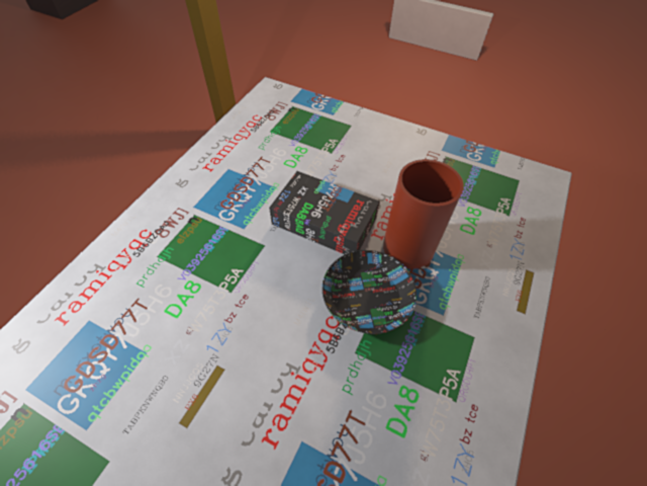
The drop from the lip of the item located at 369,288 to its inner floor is 2 cm.
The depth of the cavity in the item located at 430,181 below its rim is 13 cm.
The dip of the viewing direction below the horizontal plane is 55°.
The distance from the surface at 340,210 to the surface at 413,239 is 11 cm.
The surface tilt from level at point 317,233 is 89°.
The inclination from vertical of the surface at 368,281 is 90°.
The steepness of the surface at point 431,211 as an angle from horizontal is 89°.
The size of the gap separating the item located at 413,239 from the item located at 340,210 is 2 cm.
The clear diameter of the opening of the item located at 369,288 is 12 cm.
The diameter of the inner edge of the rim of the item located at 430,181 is 7 cm.
